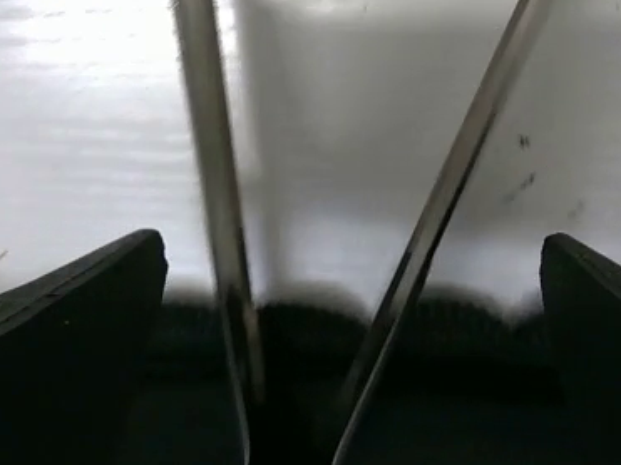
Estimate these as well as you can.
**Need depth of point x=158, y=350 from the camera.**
About 7.1 inches.

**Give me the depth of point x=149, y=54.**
About 6.2 inches.

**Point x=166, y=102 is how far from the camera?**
About 6.3 inches.

